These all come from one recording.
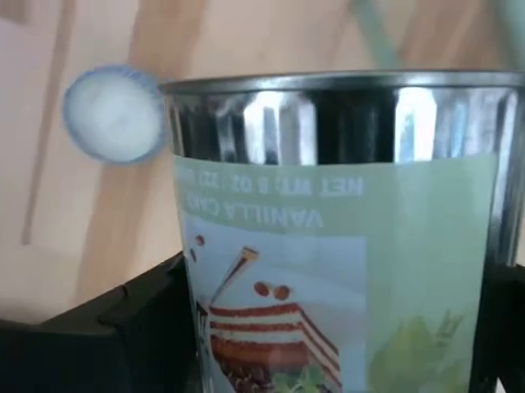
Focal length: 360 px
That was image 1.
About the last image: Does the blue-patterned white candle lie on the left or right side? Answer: left
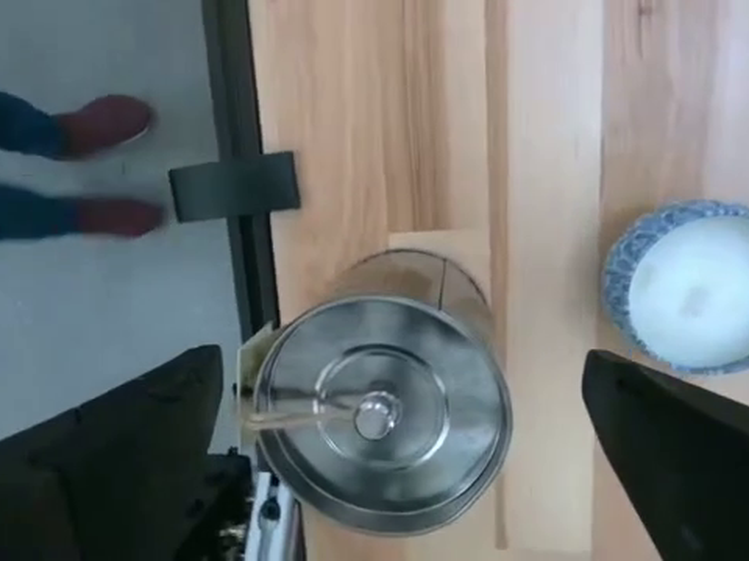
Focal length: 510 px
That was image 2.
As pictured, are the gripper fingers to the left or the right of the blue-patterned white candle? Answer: left
